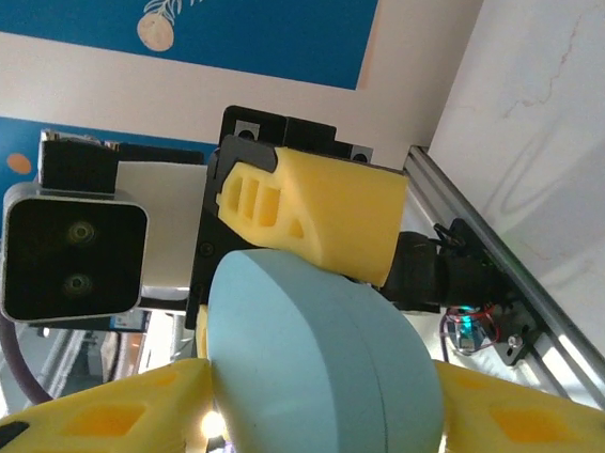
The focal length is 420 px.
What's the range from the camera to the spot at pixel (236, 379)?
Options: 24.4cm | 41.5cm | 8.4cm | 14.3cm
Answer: 8.4cm
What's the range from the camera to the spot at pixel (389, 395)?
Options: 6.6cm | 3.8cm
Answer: 6.6cm
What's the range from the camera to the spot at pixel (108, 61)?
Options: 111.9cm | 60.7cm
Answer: 60.7cm
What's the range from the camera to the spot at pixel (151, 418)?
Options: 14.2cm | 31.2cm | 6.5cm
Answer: 6.5cm
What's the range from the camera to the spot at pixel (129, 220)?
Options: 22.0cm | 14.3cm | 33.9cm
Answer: 14.3cm
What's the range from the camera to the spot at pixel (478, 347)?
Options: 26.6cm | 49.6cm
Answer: 49.6cm
